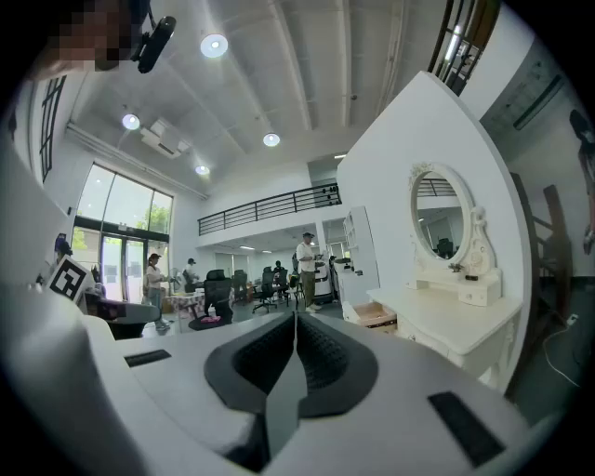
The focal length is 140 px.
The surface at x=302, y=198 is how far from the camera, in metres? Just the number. 4.934
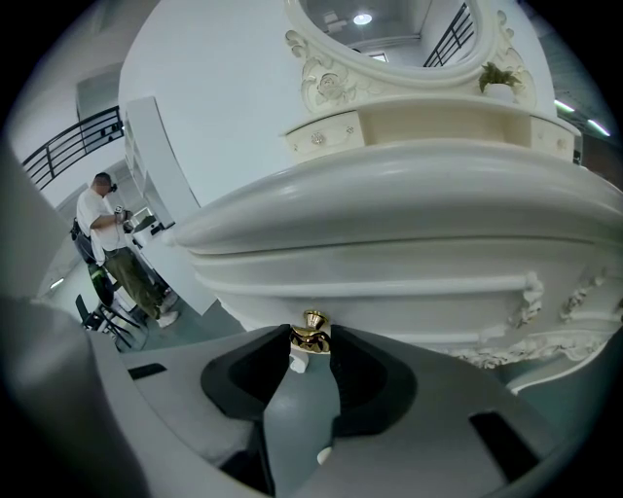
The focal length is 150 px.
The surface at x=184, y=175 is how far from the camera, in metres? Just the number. 0.891
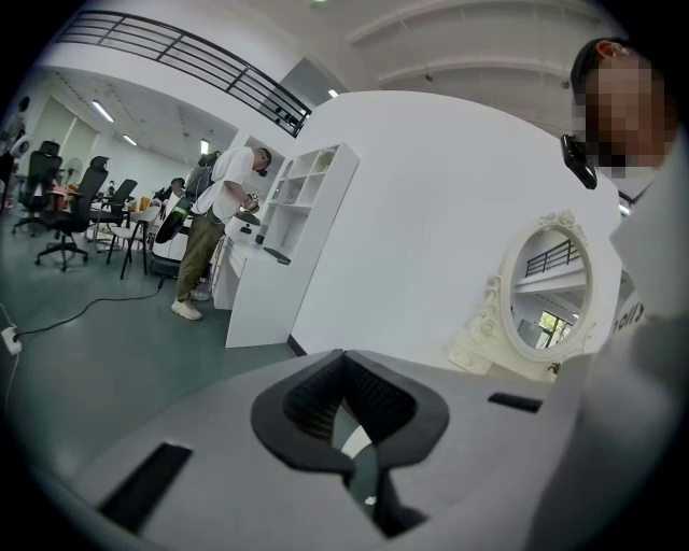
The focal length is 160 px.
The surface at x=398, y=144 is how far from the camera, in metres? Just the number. 1.105
